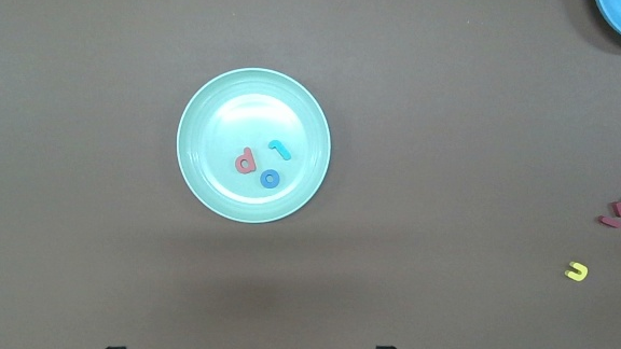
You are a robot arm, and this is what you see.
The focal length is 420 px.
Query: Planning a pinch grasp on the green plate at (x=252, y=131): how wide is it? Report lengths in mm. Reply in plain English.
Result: Looks like 196 millimetres.
